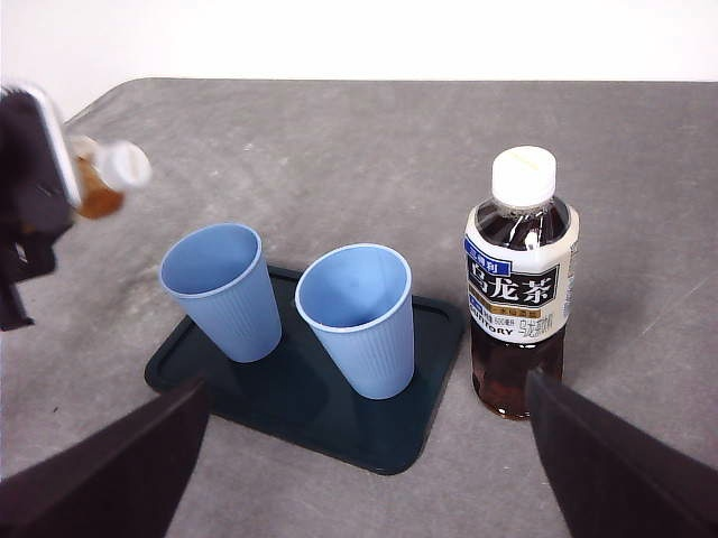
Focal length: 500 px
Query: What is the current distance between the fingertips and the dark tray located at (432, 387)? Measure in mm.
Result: 290 mm
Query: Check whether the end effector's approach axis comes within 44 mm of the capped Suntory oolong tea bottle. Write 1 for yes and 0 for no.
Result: 0
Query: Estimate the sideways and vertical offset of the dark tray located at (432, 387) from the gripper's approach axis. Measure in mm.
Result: 51 mm to the right and 162 mm down
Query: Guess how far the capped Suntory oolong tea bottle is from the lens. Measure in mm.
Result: 273 mm
